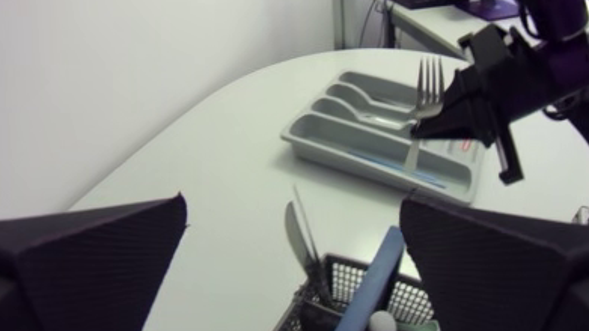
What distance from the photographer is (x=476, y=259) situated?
0.07 meters

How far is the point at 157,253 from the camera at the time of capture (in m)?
0.08

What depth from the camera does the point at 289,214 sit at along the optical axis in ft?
0.93

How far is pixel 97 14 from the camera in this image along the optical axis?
0.54 metres

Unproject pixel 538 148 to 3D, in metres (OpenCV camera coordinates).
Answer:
(0.515, -0.018, 0.588)

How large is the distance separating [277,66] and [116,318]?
948mm

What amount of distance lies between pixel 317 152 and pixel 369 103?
203 millimetres

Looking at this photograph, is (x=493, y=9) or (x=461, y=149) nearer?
(x=461, y=149)

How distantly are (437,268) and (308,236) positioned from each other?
221 mm

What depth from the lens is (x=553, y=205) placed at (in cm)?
48.2

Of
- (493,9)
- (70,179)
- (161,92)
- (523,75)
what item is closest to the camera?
(523,75)

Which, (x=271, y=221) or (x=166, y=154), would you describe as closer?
(x=271, y=221)

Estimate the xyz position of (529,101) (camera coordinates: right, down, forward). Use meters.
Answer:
(0.202, -0.048, 0.239)

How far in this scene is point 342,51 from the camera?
3.273 ft

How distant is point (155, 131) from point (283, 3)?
616 mm

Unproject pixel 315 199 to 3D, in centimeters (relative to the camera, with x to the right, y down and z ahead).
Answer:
(3.6, 5.8, 57.7)

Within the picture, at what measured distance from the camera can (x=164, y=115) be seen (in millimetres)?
792

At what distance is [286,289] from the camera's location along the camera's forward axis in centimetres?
45.7

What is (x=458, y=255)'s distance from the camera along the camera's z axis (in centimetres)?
7.5

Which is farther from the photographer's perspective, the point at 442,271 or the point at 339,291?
the point at 339,291

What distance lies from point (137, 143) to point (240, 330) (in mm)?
516

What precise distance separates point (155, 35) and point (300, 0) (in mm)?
633

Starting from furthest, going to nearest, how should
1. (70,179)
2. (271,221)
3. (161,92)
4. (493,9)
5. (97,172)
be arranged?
(493,9)
(161,92)
(97,172)
(70,179)
(271,221)
